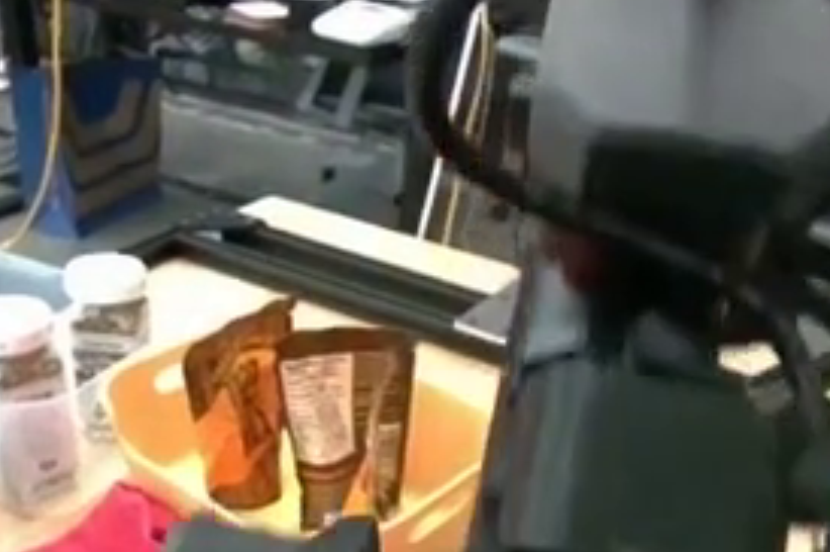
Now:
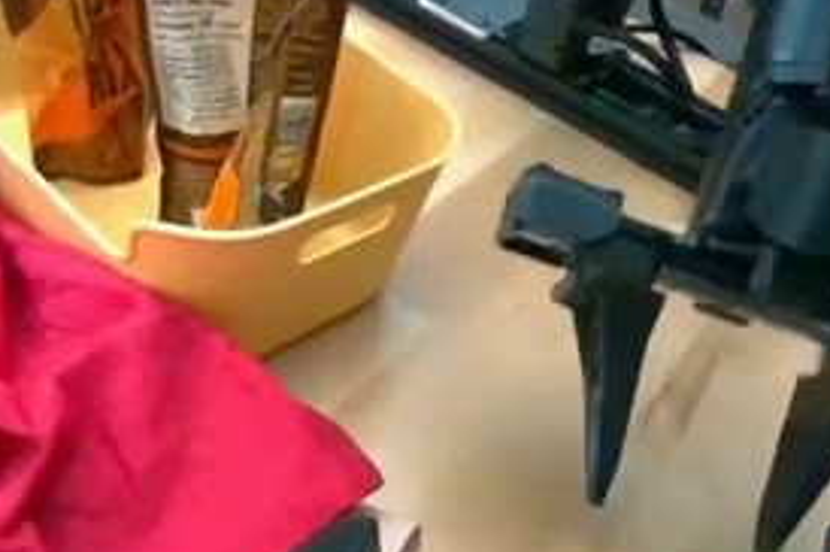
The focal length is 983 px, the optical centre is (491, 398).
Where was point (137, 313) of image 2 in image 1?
out of view
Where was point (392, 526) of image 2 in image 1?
out of view
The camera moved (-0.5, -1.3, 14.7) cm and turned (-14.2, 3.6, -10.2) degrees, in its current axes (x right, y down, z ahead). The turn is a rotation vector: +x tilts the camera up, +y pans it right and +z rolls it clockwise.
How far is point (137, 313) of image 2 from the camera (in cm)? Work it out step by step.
Same point in image 1: out of view, so can't triangulate
Depth by eye ≈ 30.9 cm
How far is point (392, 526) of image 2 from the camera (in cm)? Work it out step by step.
Same point in image 1: out of view, so can't triangulate
Depth by eye ≈ 32.5 cm
